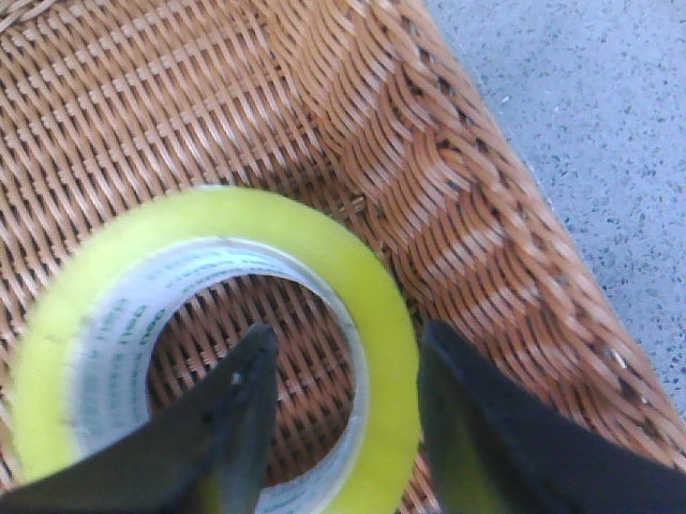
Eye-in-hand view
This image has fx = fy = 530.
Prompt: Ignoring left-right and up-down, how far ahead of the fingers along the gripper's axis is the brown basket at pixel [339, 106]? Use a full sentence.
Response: In the pointing direction, the distance still to close between the jaws and the brown basket at pixel [339, 106] is 10.6 cm.

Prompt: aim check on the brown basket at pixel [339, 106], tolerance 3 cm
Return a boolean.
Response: false

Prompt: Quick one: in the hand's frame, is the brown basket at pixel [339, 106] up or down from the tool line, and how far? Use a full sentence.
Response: In the end effector's frame, the vertical correction needed to align with the brown basket at pixel [339, 106] is 4.8 cm up.

